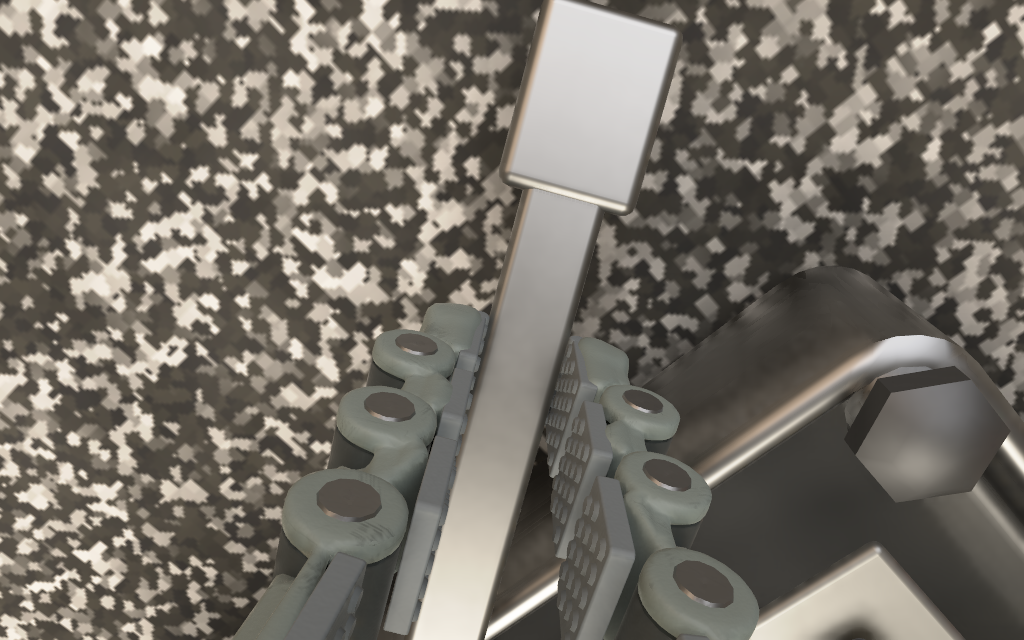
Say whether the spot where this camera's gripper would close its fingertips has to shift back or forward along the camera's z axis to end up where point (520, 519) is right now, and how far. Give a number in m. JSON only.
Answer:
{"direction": "forward", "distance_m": 0.050}

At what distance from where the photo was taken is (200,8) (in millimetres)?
181

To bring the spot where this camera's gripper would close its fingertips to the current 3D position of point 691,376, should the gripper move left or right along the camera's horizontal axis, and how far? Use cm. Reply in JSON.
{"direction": "right", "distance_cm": 4.5}

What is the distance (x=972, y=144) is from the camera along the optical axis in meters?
0.184

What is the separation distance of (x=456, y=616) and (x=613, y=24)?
0.132 m

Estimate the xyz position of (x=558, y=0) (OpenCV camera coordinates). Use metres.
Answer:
(0.009, -0.064, 0.150)

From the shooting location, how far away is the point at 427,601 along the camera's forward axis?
168 millimetres

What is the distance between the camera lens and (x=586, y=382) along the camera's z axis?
0.466 feet

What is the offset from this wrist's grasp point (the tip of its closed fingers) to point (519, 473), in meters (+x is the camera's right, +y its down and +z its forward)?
(0.001, 0.016, 0.016)

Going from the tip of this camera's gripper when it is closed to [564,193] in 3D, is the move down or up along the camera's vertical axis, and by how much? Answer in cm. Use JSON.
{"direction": "up", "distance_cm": 4.4}

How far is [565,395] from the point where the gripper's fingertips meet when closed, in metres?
0.011

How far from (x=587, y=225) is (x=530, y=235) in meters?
0.012

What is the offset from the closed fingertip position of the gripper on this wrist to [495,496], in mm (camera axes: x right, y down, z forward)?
(-4, 21, 16)

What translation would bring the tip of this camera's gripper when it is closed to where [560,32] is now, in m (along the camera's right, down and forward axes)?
(0.009, -0.075, 0.002)

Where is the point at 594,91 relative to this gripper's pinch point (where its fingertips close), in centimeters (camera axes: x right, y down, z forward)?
(1.6, -6.4, 0.3)

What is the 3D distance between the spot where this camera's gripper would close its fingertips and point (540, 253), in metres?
0.033

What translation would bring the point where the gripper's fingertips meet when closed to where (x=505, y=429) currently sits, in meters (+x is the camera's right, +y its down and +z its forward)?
(-0.002, 0.006, 0.014)

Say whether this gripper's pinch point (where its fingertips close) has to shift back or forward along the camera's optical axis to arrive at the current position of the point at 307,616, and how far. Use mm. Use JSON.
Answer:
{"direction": "back", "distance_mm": 75}

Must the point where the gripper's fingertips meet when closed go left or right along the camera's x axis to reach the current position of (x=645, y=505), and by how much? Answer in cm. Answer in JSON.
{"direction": "right", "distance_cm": 1.9}
